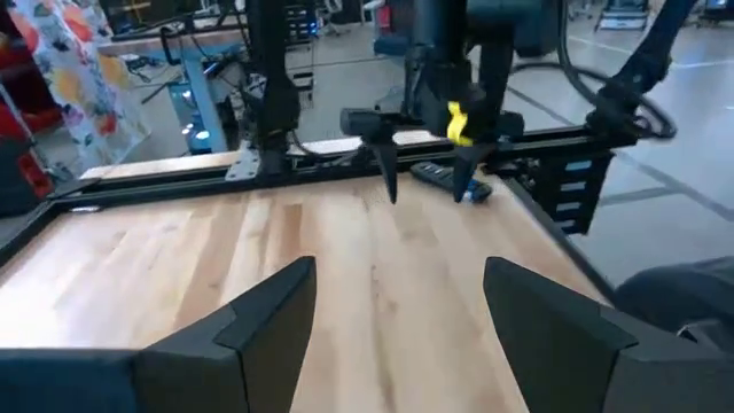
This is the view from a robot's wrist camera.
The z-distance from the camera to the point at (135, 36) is 185 centimetres.
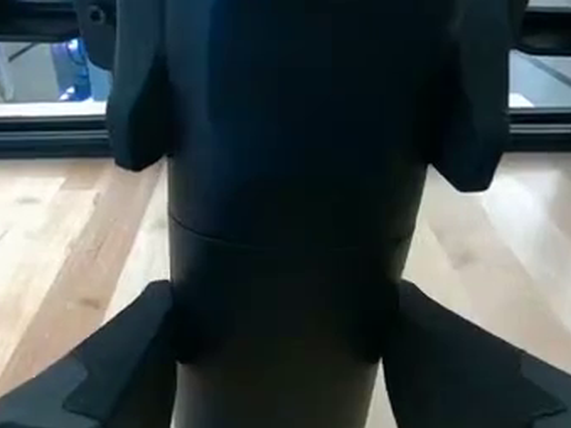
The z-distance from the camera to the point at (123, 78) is 8 centimetres.
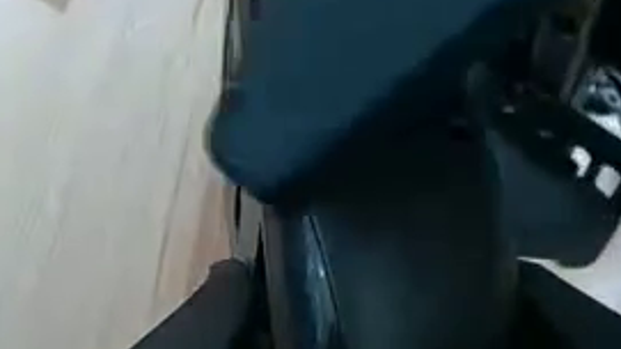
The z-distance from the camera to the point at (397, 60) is 8 centimetres.
